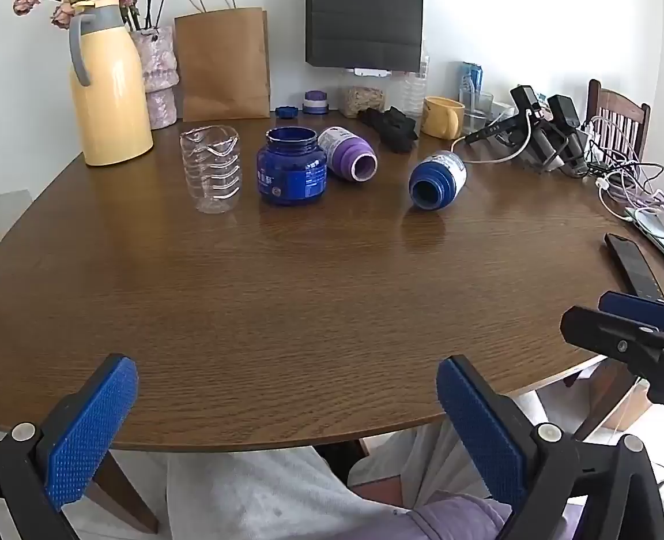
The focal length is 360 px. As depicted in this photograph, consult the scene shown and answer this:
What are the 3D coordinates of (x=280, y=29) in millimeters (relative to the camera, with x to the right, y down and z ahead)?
(-101, -555, 681)

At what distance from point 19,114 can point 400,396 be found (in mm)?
1098

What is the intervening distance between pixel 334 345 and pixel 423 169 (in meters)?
0.256

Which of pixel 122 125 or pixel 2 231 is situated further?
pixel 2 231

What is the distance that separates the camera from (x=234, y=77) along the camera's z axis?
680 mm

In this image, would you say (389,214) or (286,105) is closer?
(389,214)

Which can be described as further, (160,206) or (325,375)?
(160,206)

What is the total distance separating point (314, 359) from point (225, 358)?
6.6 centimetres

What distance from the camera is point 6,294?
10.27 inches

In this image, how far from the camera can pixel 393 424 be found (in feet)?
0.722

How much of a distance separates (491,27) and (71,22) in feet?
3.197

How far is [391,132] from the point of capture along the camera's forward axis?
610 mm

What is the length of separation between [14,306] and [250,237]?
0.887ft

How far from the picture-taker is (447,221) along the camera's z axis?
0.428 metres

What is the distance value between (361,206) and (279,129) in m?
0.141

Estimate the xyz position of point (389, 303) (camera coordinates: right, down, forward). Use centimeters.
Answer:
(5.1, 2.9, 30.9)

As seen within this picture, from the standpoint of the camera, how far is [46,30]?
1.684 feet

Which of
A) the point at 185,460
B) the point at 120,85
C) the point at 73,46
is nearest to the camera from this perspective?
the point at 185,460

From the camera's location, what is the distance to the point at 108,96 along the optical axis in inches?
17.72

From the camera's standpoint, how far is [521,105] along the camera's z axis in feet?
1.917

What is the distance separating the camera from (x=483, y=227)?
0.424 meters

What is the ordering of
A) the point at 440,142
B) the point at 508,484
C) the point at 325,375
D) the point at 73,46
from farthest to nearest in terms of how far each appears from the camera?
the point at 440,142
the point at 73,46
the point at 325,375
the point at 508,484

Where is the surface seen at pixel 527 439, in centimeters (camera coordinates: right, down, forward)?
(4.8, 4.0, 6.8)
